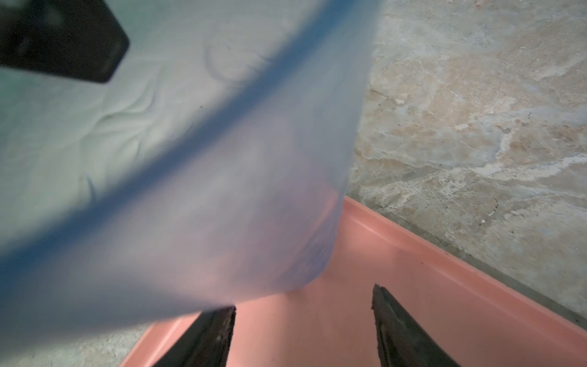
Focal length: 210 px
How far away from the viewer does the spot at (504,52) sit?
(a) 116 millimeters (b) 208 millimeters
b

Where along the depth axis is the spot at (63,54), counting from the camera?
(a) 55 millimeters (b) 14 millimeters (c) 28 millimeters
a

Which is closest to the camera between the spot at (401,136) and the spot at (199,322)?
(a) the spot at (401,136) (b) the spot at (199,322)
b

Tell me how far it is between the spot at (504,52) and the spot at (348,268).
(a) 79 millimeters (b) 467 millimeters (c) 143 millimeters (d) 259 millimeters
d

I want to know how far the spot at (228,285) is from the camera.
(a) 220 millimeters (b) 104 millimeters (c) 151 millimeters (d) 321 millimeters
c

